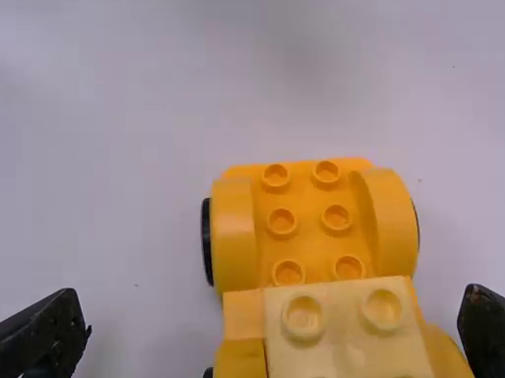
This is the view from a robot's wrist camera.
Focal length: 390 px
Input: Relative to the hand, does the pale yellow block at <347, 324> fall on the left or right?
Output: Right.
